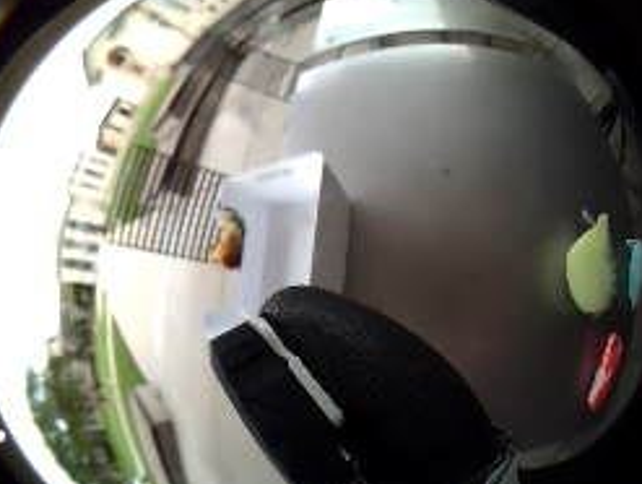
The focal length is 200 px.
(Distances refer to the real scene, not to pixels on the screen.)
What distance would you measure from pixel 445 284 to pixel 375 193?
235 millimetres

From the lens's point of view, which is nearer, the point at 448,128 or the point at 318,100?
the point at 448,128

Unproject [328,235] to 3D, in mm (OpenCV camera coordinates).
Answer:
(14, -11, 351)

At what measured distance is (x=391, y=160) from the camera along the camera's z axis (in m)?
0.438

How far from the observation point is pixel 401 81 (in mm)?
456

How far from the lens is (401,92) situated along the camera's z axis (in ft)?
1.480

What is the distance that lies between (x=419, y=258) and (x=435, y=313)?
0.107m

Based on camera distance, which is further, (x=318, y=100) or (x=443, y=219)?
(x=318, y=100)

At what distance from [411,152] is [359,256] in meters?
0.260

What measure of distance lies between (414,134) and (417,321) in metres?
0.401

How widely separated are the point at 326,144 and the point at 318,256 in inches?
14.00

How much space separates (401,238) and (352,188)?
0.159 meters

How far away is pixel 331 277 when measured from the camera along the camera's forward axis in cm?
36.4

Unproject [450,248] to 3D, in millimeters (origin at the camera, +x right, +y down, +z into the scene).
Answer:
(249, 13, 357)

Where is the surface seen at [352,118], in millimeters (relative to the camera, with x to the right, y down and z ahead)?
(97, -336, 502)

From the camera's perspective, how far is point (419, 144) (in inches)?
16.25

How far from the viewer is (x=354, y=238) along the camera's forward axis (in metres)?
0.442

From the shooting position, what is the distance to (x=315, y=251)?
30.6cm

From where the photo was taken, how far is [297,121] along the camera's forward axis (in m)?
0.587

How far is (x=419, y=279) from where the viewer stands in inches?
14.65
